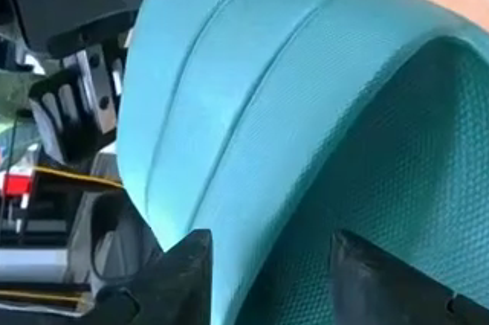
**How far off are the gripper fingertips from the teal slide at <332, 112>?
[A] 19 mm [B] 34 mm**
B

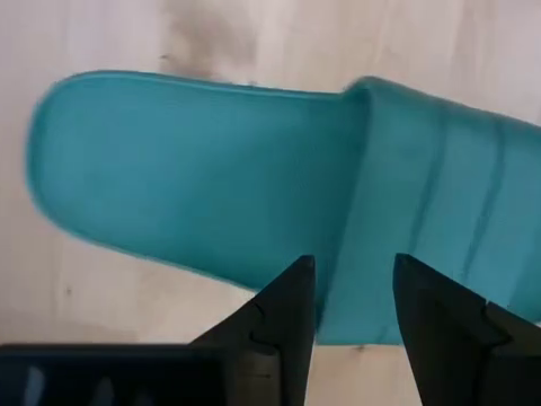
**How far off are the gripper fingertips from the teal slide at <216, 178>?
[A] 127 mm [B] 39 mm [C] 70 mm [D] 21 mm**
C

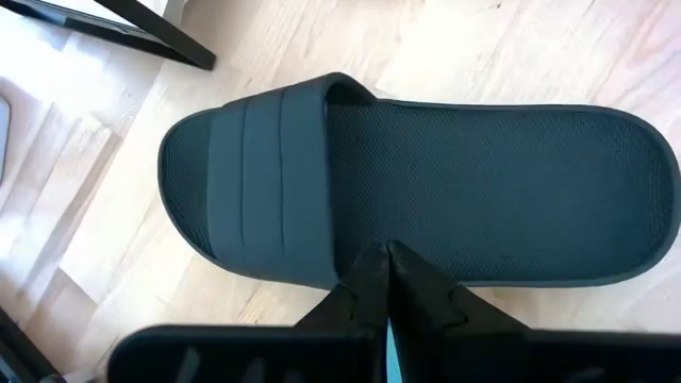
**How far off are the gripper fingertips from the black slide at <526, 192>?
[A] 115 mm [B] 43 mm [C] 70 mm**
C

